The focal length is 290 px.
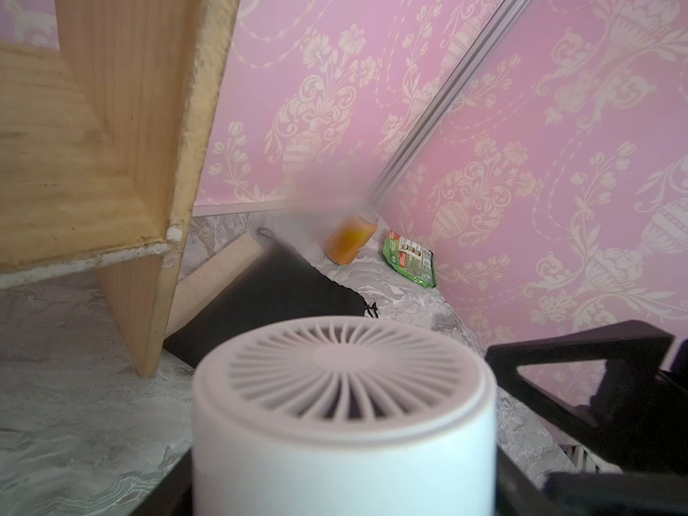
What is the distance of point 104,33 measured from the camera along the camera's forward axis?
166mm

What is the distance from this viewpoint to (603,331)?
14.2cm

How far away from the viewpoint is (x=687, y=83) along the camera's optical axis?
1.473ft

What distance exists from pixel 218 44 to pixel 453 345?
13.7 cm

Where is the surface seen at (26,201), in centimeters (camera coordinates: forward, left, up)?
(15.1, 16.7, 2.8)

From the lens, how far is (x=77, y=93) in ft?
0.70

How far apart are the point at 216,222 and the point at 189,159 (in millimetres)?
372

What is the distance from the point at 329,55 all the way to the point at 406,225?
18.90 inches

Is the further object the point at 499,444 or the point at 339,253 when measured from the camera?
the point at 339,253

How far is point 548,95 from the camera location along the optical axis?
22.21 inches

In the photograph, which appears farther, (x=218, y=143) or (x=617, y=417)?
(x=218, y=143)

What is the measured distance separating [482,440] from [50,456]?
0.36m

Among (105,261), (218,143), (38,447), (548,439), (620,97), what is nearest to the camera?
(105,261)

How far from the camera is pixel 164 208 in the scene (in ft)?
0.54

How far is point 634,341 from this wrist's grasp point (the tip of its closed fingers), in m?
0.14

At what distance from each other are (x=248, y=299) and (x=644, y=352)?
0.39 m

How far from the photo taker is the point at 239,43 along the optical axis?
353mm

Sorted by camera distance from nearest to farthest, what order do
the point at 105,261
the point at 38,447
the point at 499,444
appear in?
the point at 499,444 < the point at 105,261 < the point at 38,447

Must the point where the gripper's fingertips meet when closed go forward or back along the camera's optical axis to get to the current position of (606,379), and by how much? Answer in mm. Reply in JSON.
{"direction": "forward", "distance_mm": 49}

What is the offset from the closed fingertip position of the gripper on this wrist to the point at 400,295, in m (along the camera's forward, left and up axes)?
(0.531, -0.122, -0.026)

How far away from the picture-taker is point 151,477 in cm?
6.8

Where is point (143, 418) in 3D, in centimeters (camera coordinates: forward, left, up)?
(29.3, 20.2, -15.1)

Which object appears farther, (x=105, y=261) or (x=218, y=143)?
(x=218, y=143)

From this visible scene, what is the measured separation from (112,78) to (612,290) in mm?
770

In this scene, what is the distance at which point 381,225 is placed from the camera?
0.76m

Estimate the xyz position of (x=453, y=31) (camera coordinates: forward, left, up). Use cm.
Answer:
(54.9, -21.1, 40.7)

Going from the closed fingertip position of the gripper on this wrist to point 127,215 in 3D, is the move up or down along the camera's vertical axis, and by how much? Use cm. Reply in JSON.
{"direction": "up", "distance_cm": 7.3}
